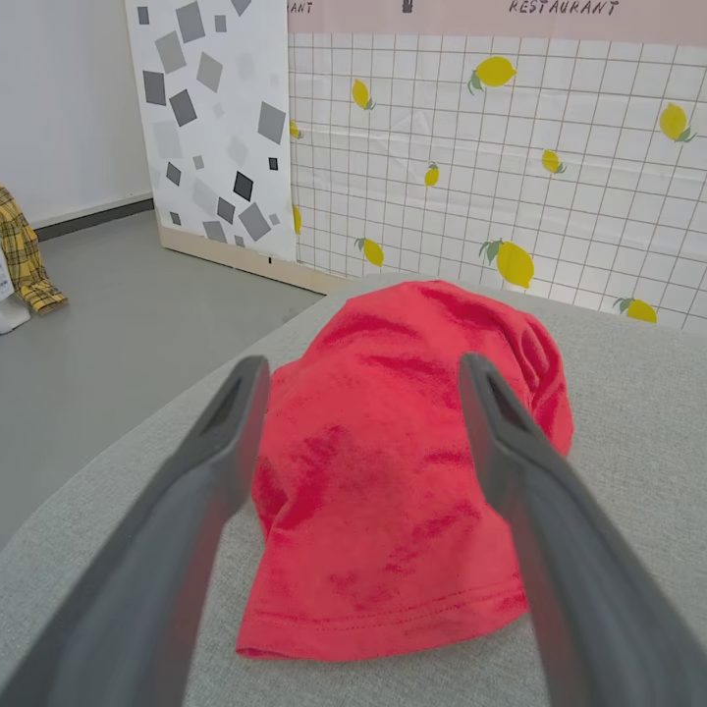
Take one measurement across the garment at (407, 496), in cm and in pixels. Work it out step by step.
True size: about 19.1 cm
Endpoints: (393, 654), (428, 282)
Size in pixels = sqrt((428 - 393)^2 + (654 - 282)^2) = 374 px
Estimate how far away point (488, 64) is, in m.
0.889
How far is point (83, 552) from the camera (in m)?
0.264
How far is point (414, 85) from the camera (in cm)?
97.6
